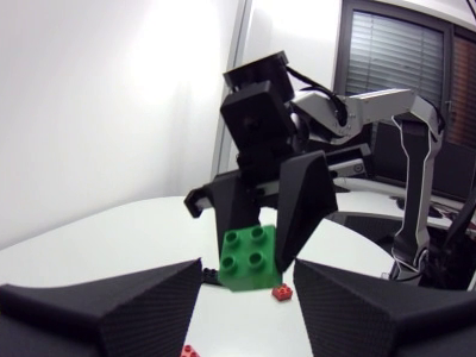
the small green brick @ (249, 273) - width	2.9 cm
